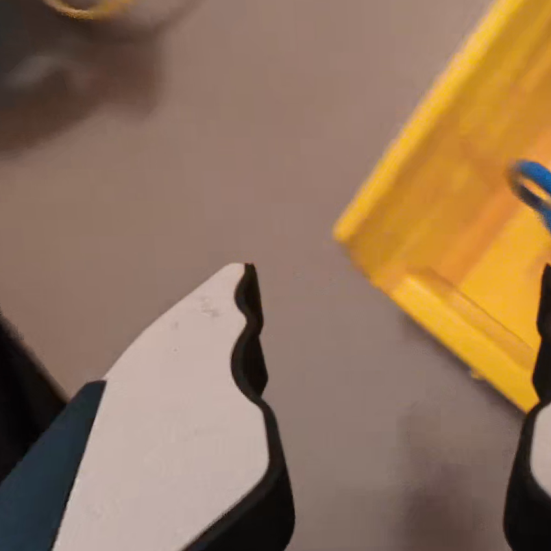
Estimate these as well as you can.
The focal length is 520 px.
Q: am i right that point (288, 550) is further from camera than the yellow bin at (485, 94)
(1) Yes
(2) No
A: (1) Yes
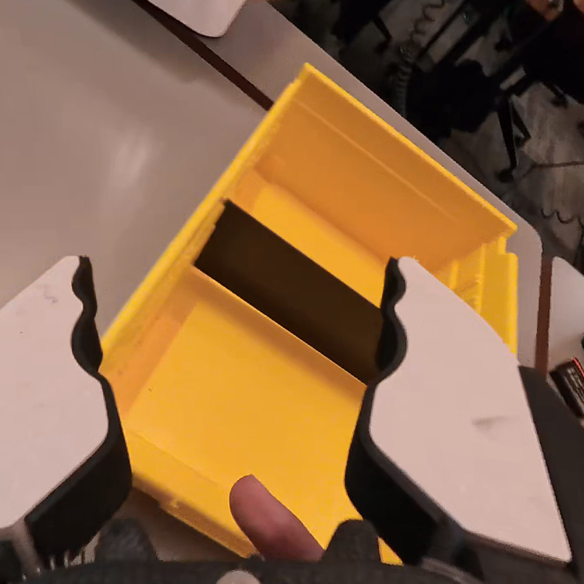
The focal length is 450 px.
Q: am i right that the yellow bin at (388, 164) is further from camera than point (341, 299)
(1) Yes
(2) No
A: (1) Yes
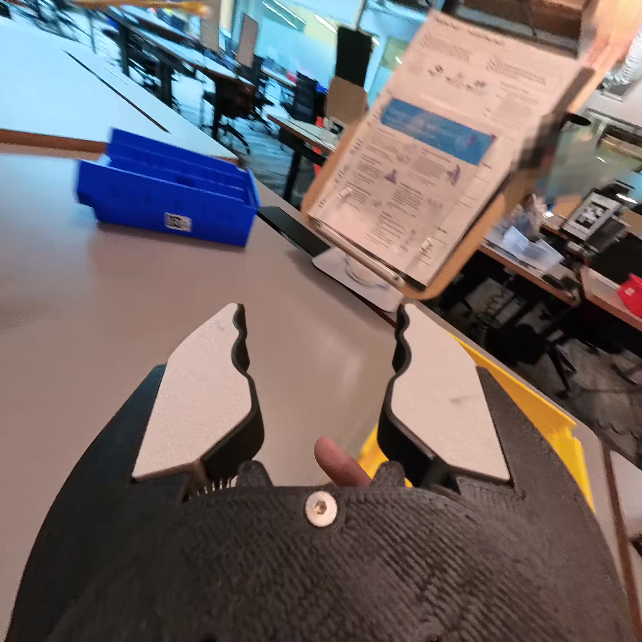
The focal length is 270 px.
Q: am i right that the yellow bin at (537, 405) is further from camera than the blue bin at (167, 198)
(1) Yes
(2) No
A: (2) No
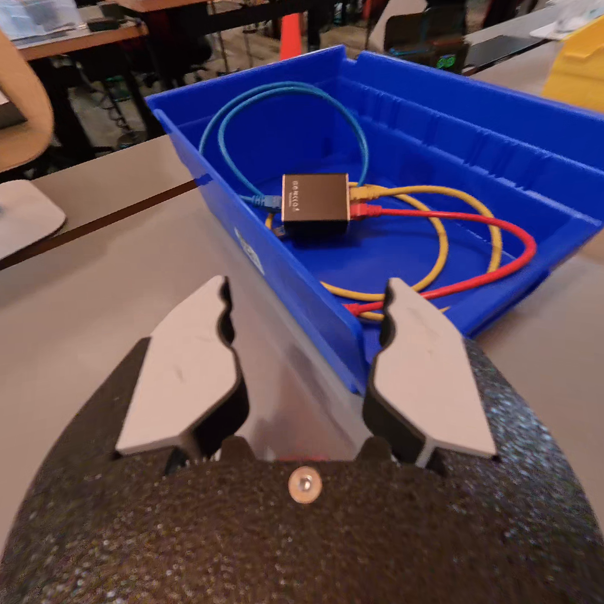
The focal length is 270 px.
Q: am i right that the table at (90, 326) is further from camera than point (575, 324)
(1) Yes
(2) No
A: (1) Yes
